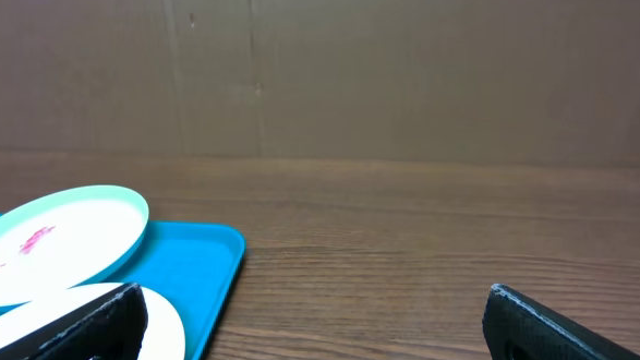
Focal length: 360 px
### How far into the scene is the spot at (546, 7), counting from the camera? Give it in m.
0.493 m

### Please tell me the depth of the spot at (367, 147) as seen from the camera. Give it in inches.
24.2 in

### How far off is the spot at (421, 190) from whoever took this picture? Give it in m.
0.526 m

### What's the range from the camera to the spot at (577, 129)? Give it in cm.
56.8 cm

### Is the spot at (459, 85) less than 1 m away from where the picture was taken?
Yes

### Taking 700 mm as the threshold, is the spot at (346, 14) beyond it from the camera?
No

